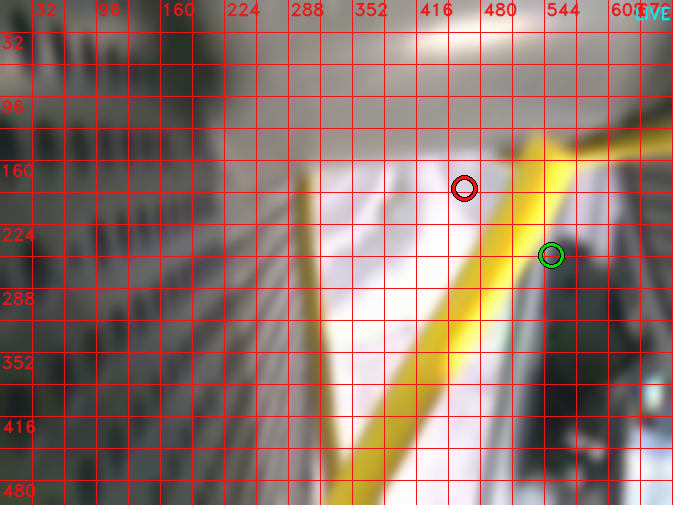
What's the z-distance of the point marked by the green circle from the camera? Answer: 63cm
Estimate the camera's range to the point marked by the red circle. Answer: 63cm
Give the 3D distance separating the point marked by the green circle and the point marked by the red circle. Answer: 8cm
